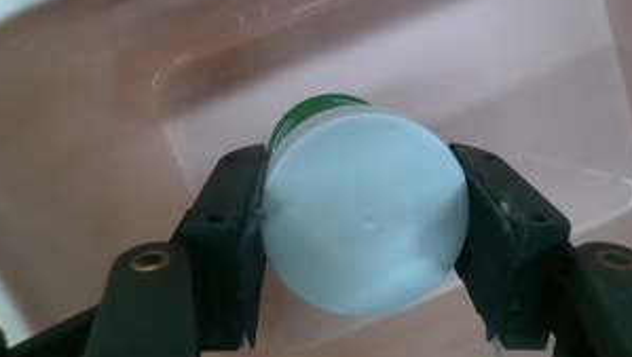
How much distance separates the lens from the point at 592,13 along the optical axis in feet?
0.670

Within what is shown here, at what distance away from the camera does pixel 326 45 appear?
7.60 inches

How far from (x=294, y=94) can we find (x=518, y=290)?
5.48 inches

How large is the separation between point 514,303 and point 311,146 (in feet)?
0.141

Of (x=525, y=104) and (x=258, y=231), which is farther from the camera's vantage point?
(x=525, y=104)

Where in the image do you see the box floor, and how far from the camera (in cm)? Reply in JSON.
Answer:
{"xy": [542, 110], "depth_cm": 21.2}

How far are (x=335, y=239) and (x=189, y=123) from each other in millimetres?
126

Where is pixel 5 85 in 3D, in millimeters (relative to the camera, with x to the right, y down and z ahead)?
(-53, -16, 77)

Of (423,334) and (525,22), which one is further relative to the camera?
(423,334)

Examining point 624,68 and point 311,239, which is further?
point 624,68

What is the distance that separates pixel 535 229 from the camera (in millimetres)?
72

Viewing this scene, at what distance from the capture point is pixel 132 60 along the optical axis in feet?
0.597

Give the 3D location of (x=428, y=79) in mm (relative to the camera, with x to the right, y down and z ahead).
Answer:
(50, -44, 202)

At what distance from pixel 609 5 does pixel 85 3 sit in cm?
22.0

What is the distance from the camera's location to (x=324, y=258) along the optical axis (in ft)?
0.287

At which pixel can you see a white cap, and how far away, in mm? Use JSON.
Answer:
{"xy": [362, 212], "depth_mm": 86}

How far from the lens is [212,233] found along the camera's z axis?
7.3cm

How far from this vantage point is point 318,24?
190 mm

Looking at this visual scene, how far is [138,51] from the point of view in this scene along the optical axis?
7.17 inches
